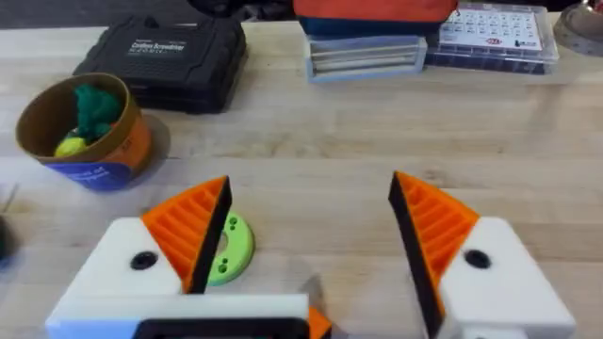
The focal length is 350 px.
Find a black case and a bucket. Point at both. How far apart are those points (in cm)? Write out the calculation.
Black case: pixel (174, 61), depth ≈ 51.9 cm
Bucket: pixel (107, 164), depth ≈ 42.4 cm
Difference in the image plane ≈ 16.2 cm
Depth difference = 51.9 − 42.4 = 9.5 cm
Distance = √(difference in the image plane² + depth difference²) = √(16.2² + 9.5²) = 18.8 cm
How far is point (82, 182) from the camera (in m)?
0.442
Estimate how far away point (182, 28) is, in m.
0.564
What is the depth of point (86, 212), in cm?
46.0
